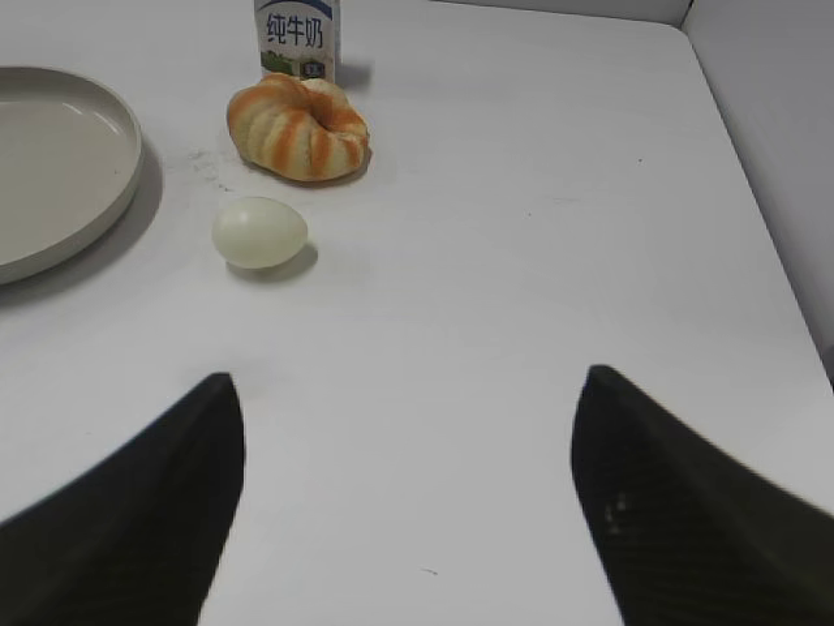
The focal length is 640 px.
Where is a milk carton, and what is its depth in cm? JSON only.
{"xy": [297, 35], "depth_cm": 50.4}
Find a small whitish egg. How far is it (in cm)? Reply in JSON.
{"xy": [262, 234], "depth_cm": 39.4}
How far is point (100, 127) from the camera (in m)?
0.502
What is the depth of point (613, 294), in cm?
44.0
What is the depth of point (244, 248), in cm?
39.3
